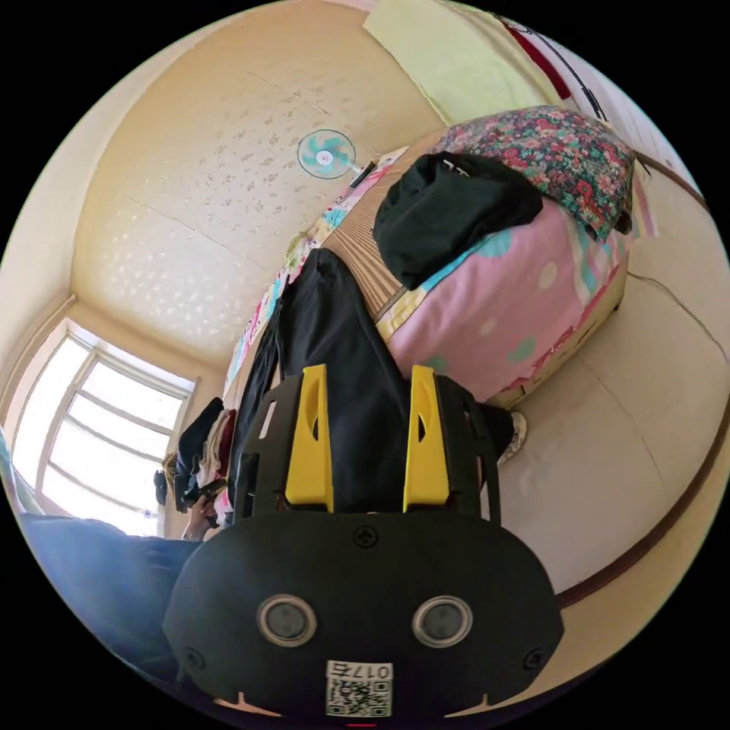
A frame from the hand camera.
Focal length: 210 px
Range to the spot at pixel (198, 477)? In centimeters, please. 73.9 cm
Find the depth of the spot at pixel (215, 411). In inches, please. 38.1 in
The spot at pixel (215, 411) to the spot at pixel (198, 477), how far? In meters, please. 0.366 m
